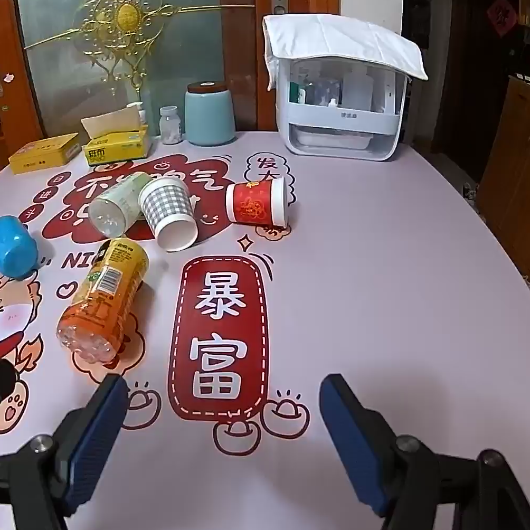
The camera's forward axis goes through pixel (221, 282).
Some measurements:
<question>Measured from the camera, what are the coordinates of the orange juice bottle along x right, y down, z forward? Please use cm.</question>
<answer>-11.4, 2.9, 26.2</answer>
